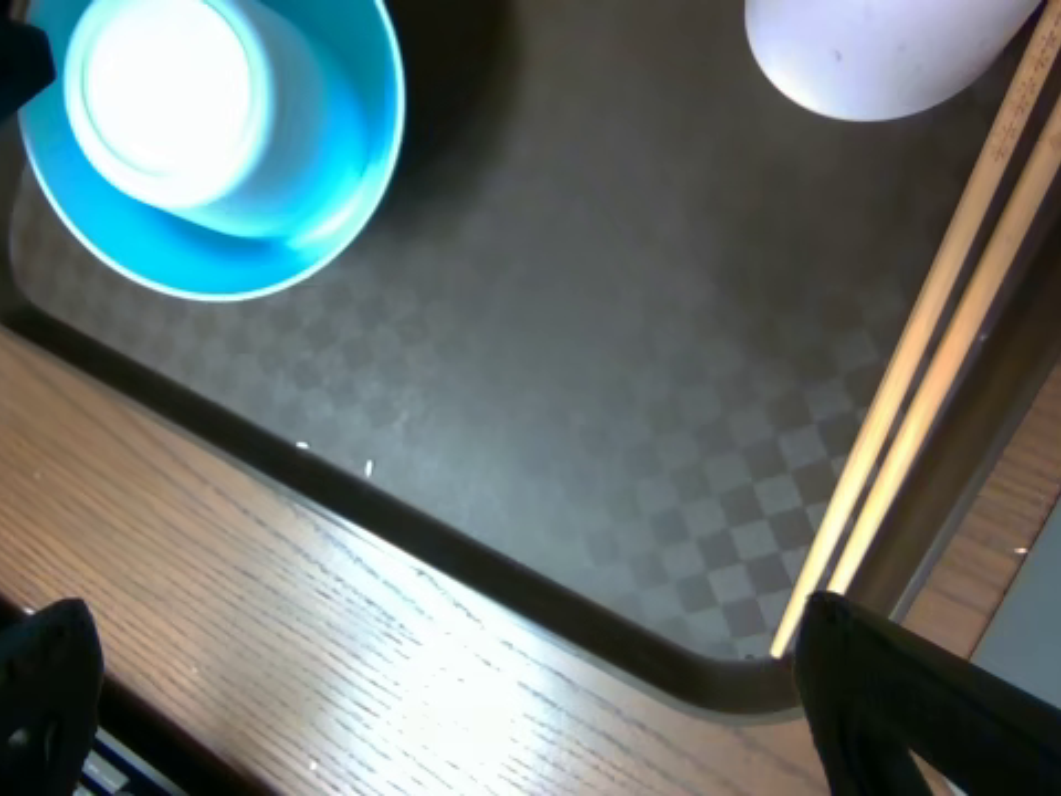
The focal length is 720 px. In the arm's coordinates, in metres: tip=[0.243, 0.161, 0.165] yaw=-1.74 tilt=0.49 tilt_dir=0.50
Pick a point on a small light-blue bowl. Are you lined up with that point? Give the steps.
Small light-blue bowl: pixel (200, 264)
Going straight down, the gripper lands at: (585, 470)
Gap right in the picture ≈ -0.128 m
Gap up in the picture ≈ 0.072 m
Picture right, in the arm's axes = (cos(yaw), sin(yaw)) = (cos(-1.74), sin(-1.74)) = (-0.168, -0.986)
Picture up, in the arm's axes = (-sin(yaw), cos(yaw)) = (0.986, -0.168)
Move = gap right * picture right + gap up * picture up = -0.128 * (-0.168, -0.986) + 0.072 * (0.986, -0.168) = (0.092, 0.114) m
Goal = tip + move = (0.243, 0.161) + (0.092, 0.114) = (0.335, 0.275) m
Length of the move = sqrt(0.092^2 + 0.114^2) = 0.146 m
Lined up (within 0.02 m)? 0.146 >= 0.02, so no
